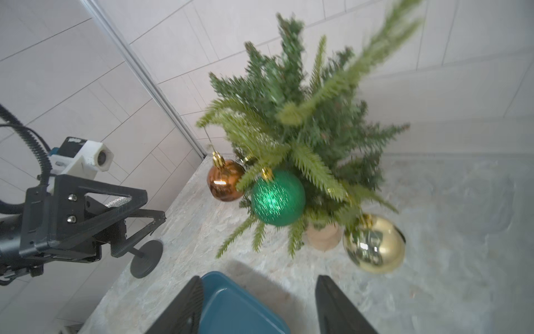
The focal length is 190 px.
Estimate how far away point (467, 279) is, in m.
0.31
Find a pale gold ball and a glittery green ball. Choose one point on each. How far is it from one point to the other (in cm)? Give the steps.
Pale gold ball: at (374, 244), depth: about 18.8 cm
Glittery green ball: at (277, 198), depth: about 18.2 cm
Offset across the image: about 10.8 cm
Depth offset = 18.8 - 18.2 = 0.6 cm
Distance = sqrt(offset across the image^2 + depth offset^2) = sqrt(10.8^2 + 0.6^2) = 10.8 cm
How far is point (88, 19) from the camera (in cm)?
57.3
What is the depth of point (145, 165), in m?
0.74
